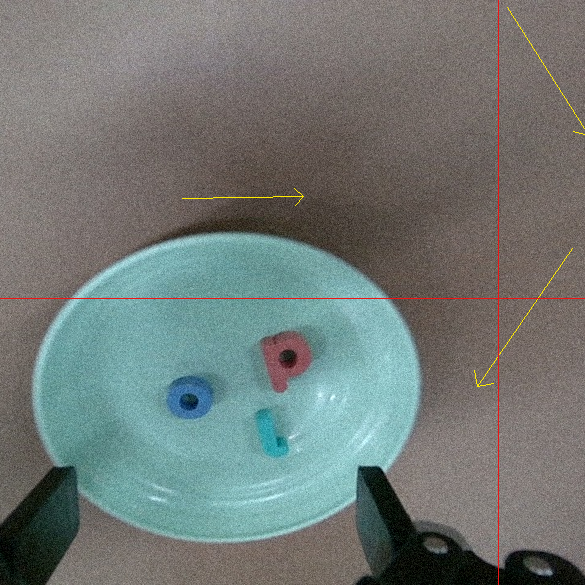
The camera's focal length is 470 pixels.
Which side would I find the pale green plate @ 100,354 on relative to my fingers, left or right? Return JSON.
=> {"result": "left"}
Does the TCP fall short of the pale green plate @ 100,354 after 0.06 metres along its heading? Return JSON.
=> {"result": true}
